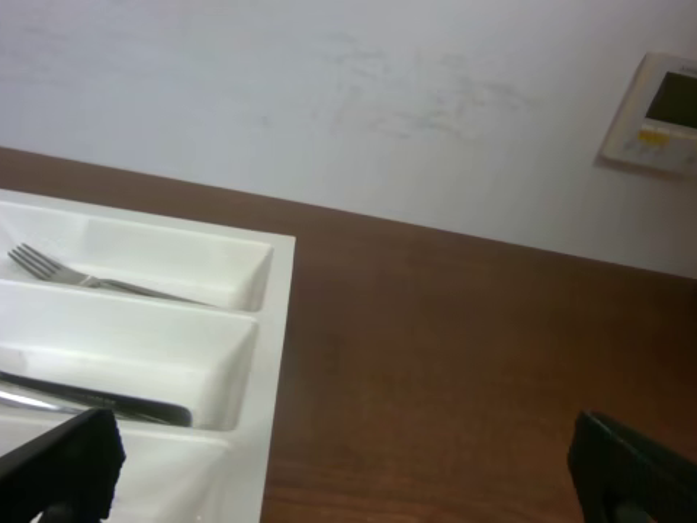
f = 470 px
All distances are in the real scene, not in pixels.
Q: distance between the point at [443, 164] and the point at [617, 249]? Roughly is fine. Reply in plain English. Straight-line distance, the point at [443, 164] to the point at [617, 249]: 11 inches.
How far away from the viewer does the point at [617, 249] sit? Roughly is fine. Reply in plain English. Looking through the camera, the point at [617, 249] is about 26 inches away.
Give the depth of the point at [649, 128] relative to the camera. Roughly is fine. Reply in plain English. The range from the camera to the point at [649, 128] is 22 inches.
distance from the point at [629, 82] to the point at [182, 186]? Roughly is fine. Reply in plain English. A string stretched from the point at [629, 82] to the point at [182, 186] would measure 22 inches.
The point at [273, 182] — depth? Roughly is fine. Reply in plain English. The point at [273, 182] is at a depth of 24 inches.
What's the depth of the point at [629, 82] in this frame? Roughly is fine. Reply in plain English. In this image, the depth of the point at [629, 82] is roughly 22 inches.
